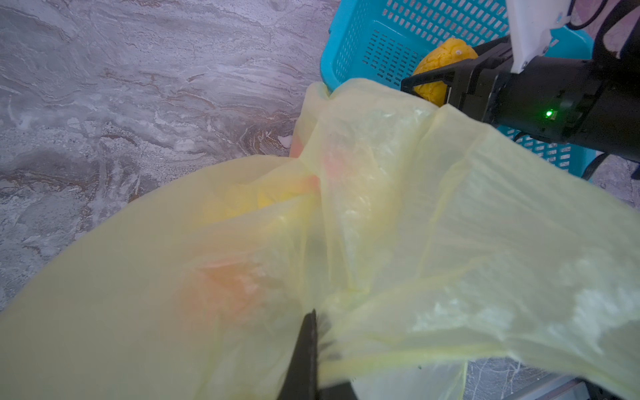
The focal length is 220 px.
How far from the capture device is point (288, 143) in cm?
31.6

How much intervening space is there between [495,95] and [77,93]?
45.7 cm

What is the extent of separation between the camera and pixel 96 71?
284 millimetres

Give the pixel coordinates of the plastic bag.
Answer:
(450, 225)

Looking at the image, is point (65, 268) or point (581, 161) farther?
point (581, 161)

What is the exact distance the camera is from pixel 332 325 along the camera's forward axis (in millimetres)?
83

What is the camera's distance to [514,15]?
169 millimetres

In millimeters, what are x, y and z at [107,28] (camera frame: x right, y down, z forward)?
(-279, -207, 297)

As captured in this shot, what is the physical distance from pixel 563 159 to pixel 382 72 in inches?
10.77

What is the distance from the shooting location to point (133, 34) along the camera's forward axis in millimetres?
302

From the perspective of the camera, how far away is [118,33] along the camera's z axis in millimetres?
299

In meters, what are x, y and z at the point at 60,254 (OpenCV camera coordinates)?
(-0.271, 0.058, 0.236)

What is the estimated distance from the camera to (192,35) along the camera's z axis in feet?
1.047

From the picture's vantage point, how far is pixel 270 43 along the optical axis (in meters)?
0.342

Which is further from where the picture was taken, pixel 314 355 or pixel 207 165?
pixel 207 165

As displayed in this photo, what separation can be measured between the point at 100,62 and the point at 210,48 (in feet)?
0.439

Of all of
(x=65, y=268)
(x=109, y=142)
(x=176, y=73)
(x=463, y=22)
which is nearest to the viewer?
(x=65, y=268)

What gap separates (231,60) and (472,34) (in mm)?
375
